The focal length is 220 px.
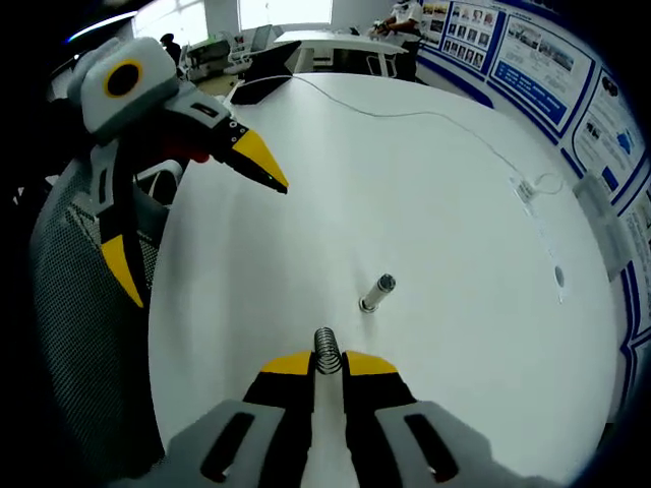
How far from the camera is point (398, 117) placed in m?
0.350

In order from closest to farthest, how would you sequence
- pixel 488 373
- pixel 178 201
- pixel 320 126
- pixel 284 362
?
pixel 284 362
pixel 488 373
pixel 178 201
pixel 320 126

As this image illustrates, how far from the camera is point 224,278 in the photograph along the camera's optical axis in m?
0.187

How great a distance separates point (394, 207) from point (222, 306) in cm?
20.8

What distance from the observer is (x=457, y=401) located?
5.49 inches

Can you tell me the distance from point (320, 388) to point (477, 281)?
0.644 feet

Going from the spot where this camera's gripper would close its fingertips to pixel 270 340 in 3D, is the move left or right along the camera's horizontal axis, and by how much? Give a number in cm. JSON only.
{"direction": "left", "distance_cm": 5.4}

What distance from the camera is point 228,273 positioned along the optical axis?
0.620 ft

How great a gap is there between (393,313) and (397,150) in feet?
0.787

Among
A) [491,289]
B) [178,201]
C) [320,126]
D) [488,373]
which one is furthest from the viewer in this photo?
[320,126]

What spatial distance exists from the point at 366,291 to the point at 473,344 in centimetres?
12.8

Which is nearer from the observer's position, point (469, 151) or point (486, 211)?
point (486, 211)

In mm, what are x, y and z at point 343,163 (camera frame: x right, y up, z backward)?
(18, 116, -267)

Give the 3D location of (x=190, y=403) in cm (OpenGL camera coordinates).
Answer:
(-12.7, -13.9, -12.8)

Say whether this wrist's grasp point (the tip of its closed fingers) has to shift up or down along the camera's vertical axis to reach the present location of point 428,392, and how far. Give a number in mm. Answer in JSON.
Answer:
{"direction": "down", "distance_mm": 65}

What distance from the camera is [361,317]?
0.583 ft

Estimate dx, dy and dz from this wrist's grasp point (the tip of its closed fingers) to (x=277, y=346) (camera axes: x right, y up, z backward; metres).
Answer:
(-0.047, -0.017, -0.037)

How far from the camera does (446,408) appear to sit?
0.137 metres

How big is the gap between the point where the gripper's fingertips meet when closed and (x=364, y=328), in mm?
55

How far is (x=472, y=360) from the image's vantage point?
15.8 centimetres

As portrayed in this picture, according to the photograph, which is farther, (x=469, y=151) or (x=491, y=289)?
(x=469, y=151)

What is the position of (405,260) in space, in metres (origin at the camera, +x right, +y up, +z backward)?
(0.076, -0.010, -0.205)

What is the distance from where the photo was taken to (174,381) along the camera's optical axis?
134 millimetres

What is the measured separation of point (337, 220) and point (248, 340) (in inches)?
5.75

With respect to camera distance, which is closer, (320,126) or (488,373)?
(488,373)

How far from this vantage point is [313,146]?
0.925 ft

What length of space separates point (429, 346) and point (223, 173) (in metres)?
0.316
